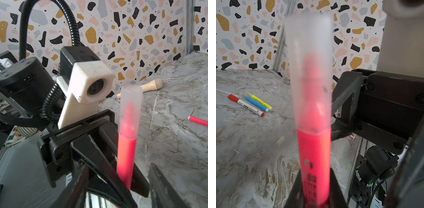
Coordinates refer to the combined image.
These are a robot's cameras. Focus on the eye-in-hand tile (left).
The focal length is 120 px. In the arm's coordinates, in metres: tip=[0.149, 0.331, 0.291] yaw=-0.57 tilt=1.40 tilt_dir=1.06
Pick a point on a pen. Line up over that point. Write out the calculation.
Pen: at (126, 151)
Going straight down, the gripper lands at: (123, 175)
Gap right in the picture ≈ 0.010 m
Gap up in the picture ≈ 0.006 m
Picture right, in the arm's axes = (cos(yaw), sin(yaw)) = (cos(-0.57), sin(-0.57)) = (0.842, -0.540)
Picture up, in the arm's axes = (-sin(yaw), cos(yaw)) = (0.540, 0.842)
Move = gap right × picture right + gap up × picture up = 0.010 × (0.842, -0.540) + 0.006 × (0.540, 0.842) = (0.012, 0.000) m
New position = tip + move = (0.149, 0.331) + (0.012, 0.000) = (0.161, 0.331) m
Distance to move = √(0.012² + 0.000²) = 0.012 m
Lined up before the move (within 0.02 m)? 0.012 < 0.02, so yes
